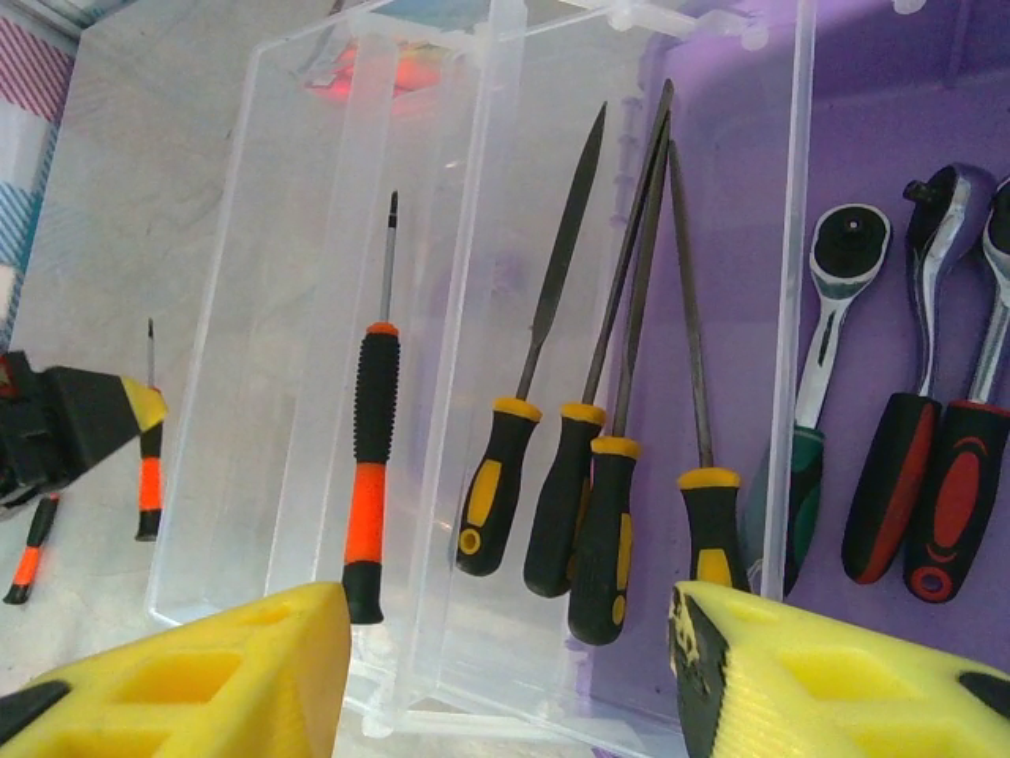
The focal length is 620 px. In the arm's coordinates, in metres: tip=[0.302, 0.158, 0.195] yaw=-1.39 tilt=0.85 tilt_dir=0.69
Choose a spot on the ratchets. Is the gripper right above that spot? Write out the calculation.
Ratchets: pixel (923, 474)
Going straight down, the gripper lands at: (727, 571)
Error right in the picture ≈ 0.070 m
Error up in the picture ≈ 0.032 m
Picture right, in the arm's axes = (cos(yaw), sin(yaw)) = (cos(-1.39), sin(-1.39)) = (0.180, -0.984)
Picture up, in the arm's axes = (-sin(yaw), cos(yaw)) = (0.984, 0.180)
Move = error right × picture right + error up × picture up = 0.070 × (0.180, -0.984) + 0.032 × (0.984, 0.180) = (0.044, -0.063) m
Target = tip + move = (0.302, 0.158) + (0.044, -0.063) = (0.346, 0.095) m
Length of the move = √(0.044² + (-0.063)²) = 0.077 m
Lined up (within 0.02 m)? 0.077 ≥ 0.02, so no
